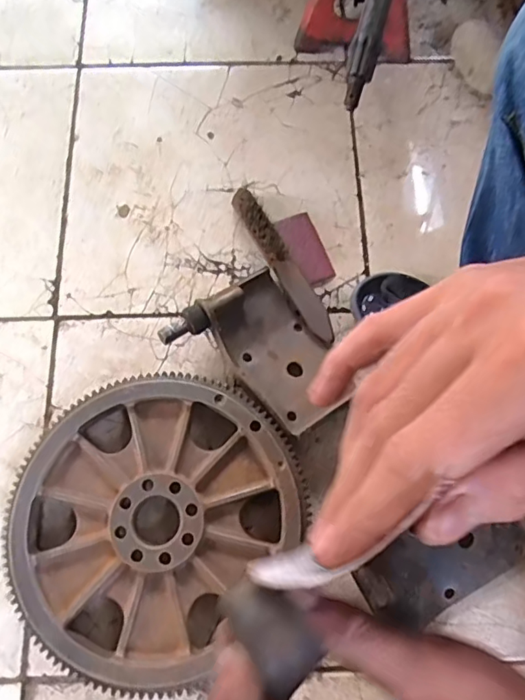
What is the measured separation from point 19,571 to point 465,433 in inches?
21.56

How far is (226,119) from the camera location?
74.8 centimetres

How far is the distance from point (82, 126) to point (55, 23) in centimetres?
18.9

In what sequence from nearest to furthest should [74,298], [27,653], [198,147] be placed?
[27,653] < [74,298] < [198,147]

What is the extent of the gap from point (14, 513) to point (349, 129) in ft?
2.145

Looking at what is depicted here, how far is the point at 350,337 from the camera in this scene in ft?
0.640

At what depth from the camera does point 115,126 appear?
747 mm

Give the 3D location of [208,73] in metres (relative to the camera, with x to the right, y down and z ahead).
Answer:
(-0.079, -0.403, 0.763)

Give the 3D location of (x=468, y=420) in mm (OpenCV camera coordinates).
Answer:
(52, 18, 131)

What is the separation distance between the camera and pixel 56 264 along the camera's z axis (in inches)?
26.73

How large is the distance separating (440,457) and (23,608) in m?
0.544

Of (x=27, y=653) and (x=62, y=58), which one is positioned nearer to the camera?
(x=27, y=653)

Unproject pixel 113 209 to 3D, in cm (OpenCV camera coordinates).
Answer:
(-20.1, -18.9, 70.5)

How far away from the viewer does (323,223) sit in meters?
0.710

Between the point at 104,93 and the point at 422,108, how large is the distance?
461 mm

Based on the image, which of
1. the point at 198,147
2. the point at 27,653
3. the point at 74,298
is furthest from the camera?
the point at 198,147

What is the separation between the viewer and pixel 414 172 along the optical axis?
72.9 centimetres

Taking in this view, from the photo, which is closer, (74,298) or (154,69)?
(74,298)

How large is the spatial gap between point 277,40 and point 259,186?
25.3 cm

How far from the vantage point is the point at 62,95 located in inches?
29.82

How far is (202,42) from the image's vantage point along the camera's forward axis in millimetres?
779

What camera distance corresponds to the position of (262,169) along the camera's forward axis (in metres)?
0.719
